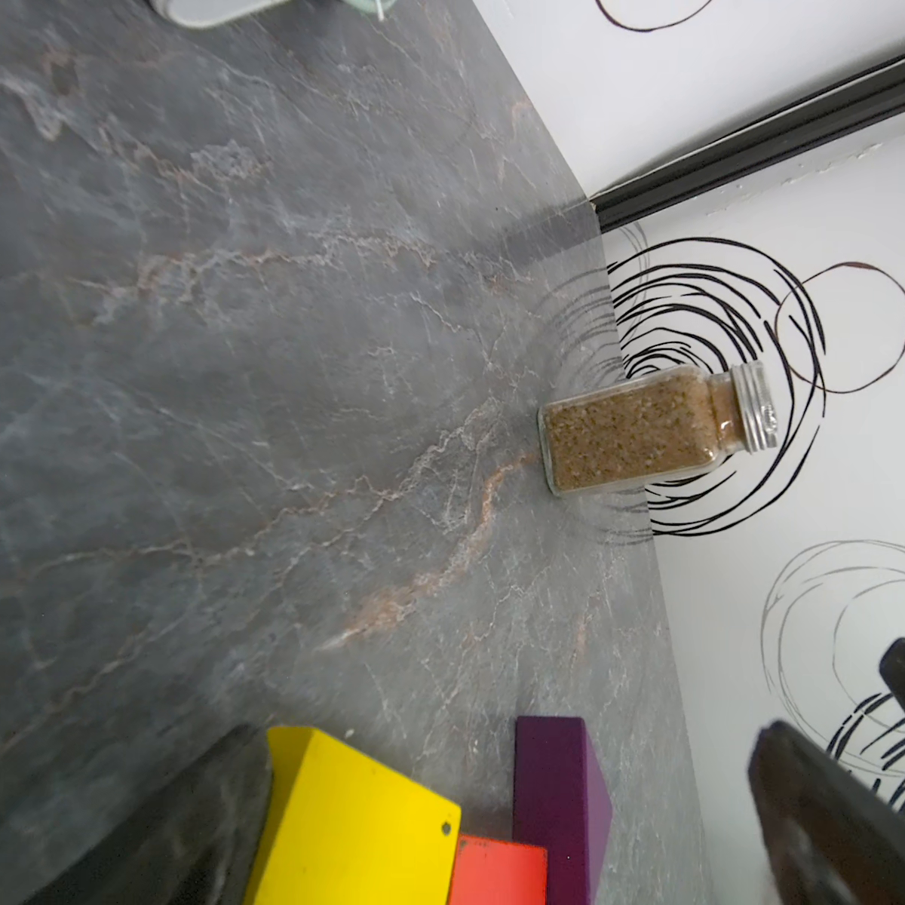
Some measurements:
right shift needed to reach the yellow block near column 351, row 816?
No
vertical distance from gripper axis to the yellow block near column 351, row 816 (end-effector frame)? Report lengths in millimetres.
Down 23 millimeters
